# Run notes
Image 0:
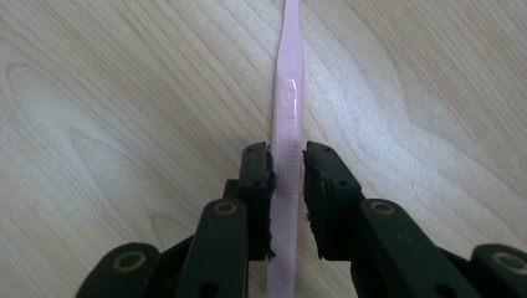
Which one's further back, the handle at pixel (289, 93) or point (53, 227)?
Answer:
point (53, 227)
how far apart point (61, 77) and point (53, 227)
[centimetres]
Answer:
7.4 centimetres
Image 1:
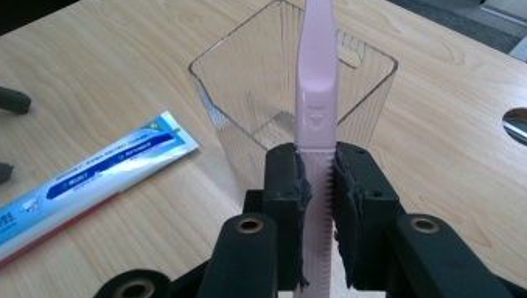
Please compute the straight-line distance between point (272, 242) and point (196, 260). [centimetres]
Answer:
21.6 centimetres
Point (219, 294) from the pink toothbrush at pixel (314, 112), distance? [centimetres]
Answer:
5.5 centimetres
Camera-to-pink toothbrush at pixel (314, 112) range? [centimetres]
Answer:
9.1 centimetres
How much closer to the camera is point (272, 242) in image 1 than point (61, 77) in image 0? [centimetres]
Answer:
6.4 centimetres
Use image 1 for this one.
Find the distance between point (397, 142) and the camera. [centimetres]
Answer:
30.6 centimetres
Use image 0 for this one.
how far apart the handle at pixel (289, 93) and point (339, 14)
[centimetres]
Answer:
4.5 centimetres
